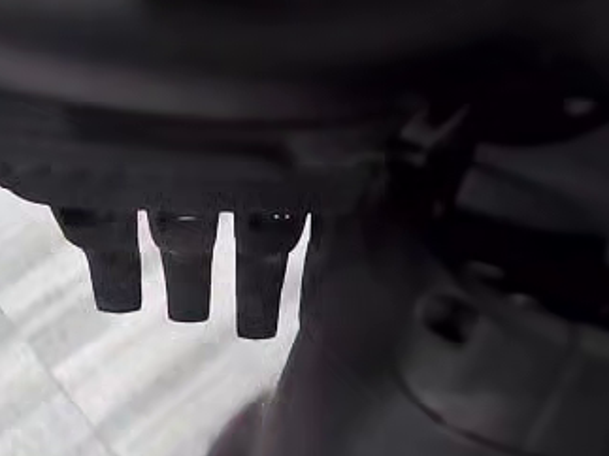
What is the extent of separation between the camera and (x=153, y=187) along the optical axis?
0.07 m

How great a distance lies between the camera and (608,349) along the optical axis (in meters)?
0.09

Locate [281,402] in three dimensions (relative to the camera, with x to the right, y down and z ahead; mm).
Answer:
(-4, 36, 114)

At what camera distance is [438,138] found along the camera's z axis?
66 mm

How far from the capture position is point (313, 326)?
0.337 ft

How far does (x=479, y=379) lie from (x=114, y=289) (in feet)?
0.34

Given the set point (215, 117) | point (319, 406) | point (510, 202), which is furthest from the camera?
point (319, 406)

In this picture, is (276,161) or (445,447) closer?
(276,161)

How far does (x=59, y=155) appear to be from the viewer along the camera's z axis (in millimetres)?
60

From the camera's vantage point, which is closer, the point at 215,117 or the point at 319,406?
the point at 215,117

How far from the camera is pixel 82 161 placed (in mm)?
62

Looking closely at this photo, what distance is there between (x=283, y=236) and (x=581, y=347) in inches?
2.36

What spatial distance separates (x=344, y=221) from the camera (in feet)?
0.31

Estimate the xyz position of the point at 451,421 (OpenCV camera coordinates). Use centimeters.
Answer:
(2.4, 3.1, 9.0)

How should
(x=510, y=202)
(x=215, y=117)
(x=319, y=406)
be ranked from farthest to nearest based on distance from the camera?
(x=319, y=406)
(x=510, y=202)
(x=215, y=117)

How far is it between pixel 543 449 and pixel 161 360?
1.730ft

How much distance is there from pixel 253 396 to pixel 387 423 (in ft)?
1.60

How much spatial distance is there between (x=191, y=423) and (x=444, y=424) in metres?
0.50

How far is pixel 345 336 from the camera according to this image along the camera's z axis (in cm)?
9.7

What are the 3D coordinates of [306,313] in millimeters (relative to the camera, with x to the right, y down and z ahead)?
(0, 16, 105)

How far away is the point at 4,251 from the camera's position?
62.4cm

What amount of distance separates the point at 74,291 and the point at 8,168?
58.8cm

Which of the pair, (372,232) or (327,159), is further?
(372,232)
